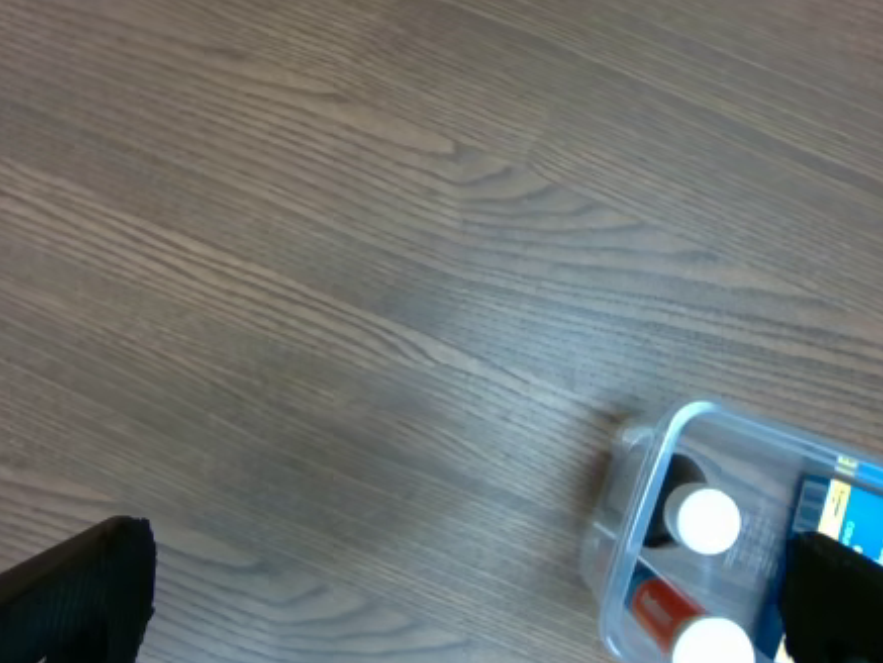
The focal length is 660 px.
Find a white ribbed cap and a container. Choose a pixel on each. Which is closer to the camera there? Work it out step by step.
White ribbed cap: pixel (702, 645), depth ≈ 26.9 cm
Container: pixel (782, 471), depth ≈ 42.0 cm
Comparison: 26.9 < 42.0
Closer: white ribbed cap
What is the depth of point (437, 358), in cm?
40.9
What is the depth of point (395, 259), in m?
0.412
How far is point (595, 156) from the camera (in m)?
0.430
